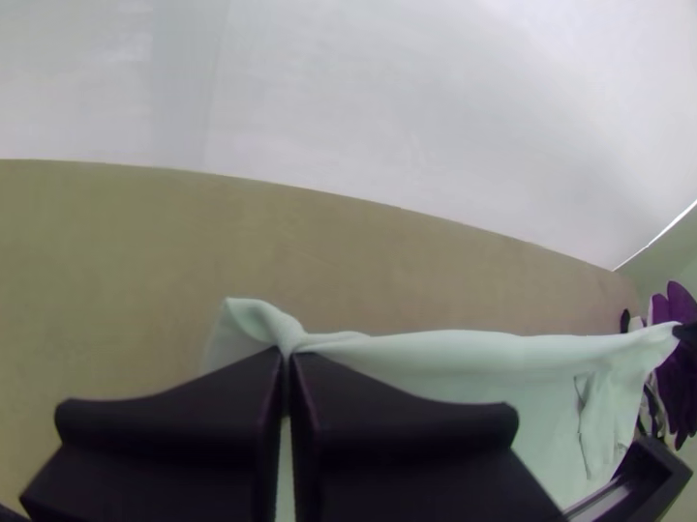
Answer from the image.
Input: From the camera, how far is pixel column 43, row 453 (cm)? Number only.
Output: 10.2
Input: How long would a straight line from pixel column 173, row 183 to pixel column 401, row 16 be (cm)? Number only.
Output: 31.1
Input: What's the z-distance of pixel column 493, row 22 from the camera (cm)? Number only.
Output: 32.5
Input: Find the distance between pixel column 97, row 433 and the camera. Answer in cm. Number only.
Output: 3.1
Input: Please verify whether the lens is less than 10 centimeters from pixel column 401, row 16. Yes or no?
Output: No.
